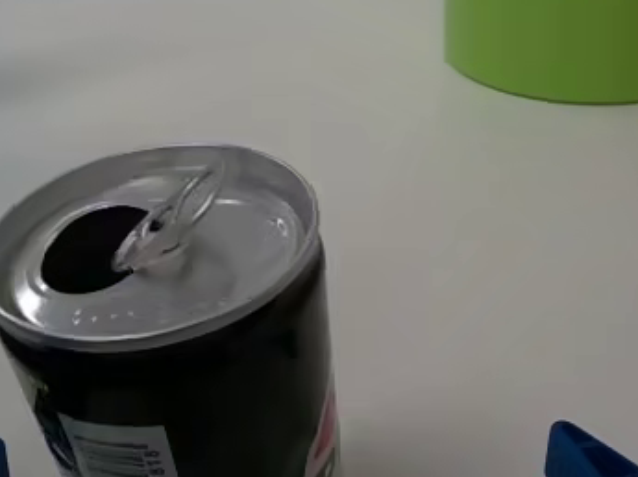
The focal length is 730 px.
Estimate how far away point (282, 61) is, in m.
0.440
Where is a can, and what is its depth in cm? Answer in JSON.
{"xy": [171, 426], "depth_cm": 10.1}
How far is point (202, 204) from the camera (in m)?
0.119
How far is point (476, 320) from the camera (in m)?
0.238
